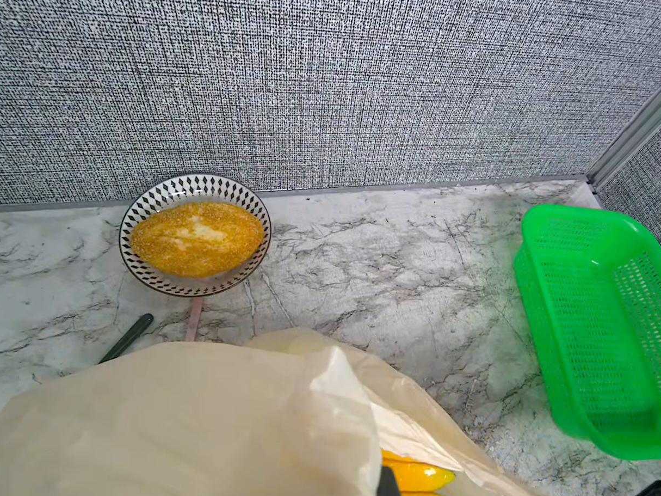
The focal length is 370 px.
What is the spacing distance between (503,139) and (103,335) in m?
0.723

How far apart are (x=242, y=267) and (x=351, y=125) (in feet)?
0.902

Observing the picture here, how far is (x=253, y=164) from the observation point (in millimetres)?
634

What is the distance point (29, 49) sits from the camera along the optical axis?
460mm

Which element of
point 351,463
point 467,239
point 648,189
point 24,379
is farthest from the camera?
point 648,189

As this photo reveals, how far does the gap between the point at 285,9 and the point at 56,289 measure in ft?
1.478

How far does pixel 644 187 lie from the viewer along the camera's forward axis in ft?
2.380

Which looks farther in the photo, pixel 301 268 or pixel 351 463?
pixel 301 268

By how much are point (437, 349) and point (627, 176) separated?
2.021 ft

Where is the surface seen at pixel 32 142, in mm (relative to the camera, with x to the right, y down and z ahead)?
(-397, -129, 546)

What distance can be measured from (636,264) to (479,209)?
29.1 centimetres

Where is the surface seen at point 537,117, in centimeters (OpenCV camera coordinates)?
(39.0, -22.6, 66.5)

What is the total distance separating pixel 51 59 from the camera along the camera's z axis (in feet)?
1.547

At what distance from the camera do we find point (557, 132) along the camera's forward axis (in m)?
0.699

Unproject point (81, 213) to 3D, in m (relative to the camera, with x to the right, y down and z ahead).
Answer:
(-0.367, -0.044, 0.589)

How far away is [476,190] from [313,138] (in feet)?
1.150

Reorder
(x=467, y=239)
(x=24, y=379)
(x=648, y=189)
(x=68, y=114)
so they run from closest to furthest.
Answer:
(x=24, y=379) → (x=68, y=114) → (x=467, y=239) → (x=648, y=189)

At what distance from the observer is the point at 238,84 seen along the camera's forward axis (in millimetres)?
530

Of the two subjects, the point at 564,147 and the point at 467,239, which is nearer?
the point at 467,239

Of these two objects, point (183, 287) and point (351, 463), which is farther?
point (183, 287)

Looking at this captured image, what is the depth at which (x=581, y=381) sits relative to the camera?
53.3 centimetres

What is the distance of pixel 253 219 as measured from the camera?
0.561 metres

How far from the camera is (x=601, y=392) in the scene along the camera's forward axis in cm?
52.8
